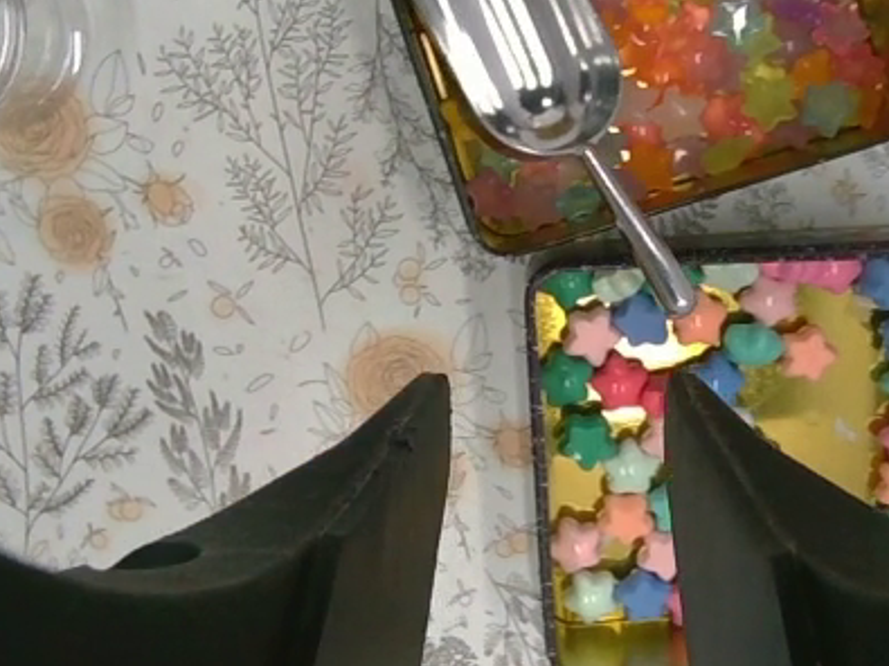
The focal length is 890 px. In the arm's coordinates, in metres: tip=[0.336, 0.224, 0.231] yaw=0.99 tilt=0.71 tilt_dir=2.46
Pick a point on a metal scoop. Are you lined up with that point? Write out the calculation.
Metal scoop: at (514, 12)
Where the gripper would land if lowered straight down: (524, 257)
Error right in the picture ≈ -0.003 m
Error up in the picture ≈ 0.082 m
Picture right, in the arm's axes = (cos(yaw), sin(yaw)) = (cos(0.99), sin(0.99)) = (0.549, 0.836)
Picture up, in the arm's axes = (-sin(yaw), cos(yaw)) = (-0.836, 0.549)
Move = error right · picture right + error up · picture up = -0.003 · (0.549, 0.836) + 0.082 · (-0.836, 0.549) = (-0.070, 0.043) m
Goal = tip + move = (0.336, 0.224) + (-0.070, 0.043) = (0.266, 0.267) m
Length of the move = √((-0.070)² + 0.043²) = 0.082 m
Lined up (within 0.02 m)? 0.082 ≥ 0.02, so no
